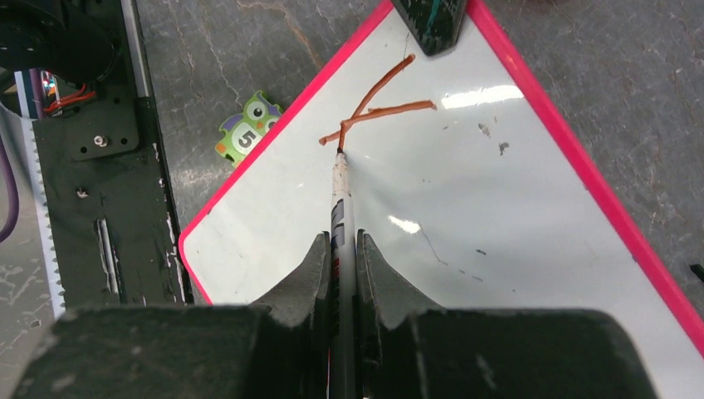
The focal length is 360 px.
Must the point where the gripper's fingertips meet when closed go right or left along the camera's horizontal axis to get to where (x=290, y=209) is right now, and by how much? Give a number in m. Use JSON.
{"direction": "left", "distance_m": 0.035}

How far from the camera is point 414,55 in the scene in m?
0.145

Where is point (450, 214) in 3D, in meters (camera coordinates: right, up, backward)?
(0.044, -0.006, -0.158)

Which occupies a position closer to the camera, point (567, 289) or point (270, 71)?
point (567, 289)

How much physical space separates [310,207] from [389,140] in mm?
67

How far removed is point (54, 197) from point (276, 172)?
0.907 ft

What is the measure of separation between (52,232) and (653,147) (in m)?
0.579

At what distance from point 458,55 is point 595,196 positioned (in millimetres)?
71

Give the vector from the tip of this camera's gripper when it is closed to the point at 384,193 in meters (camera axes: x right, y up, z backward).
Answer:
(0.018, 0.020, -0.024)

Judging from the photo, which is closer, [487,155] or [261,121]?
[487,155]

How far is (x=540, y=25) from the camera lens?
342mm

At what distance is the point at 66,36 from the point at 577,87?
440 millimetres

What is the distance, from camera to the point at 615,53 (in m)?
0.339

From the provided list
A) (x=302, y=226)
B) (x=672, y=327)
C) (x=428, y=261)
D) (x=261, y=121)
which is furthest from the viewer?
(x=261, y=121)

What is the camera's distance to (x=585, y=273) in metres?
0.135

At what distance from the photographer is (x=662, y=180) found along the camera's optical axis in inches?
13.12

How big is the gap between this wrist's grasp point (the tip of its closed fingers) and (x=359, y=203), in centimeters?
3.6

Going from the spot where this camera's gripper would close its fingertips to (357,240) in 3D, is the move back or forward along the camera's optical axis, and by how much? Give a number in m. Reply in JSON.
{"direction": "back", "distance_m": 0.020}

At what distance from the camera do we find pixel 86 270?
0.341 m

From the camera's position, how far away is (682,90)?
0.336 meters

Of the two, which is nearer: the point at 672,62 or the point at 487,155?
the point at 487,155

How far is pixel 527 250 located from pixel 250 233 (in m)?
0.173

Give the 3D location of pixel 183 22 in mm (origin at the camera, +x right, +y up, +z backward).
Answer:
(-165, 177, -353)

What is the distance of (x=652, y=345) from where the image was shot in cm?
13.0

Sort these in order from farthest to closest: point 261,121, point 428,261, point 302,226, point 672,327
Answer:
point 261,121 → point 302,226 → point 428,261 → point 672,327

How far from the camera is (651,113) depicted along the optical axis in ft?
1.102

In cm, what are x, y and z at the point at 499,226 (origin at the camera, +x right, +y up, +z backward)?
(6.1, -1.1, -14.8)
